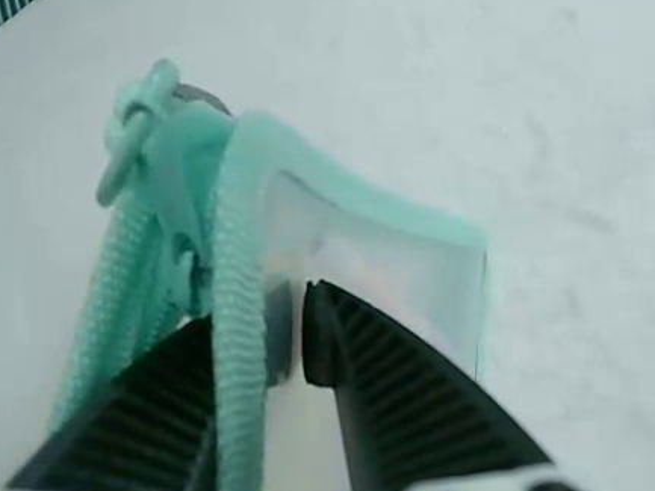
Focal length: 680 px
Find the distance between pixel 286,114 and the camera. 31 centimetres
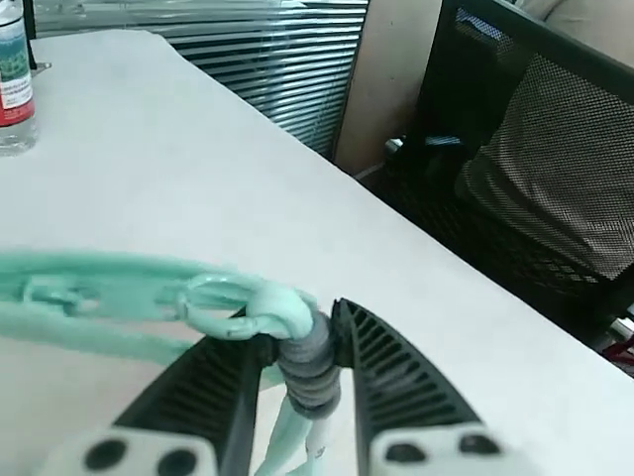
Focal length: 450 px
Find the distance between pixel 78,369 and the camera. 29 centimetres
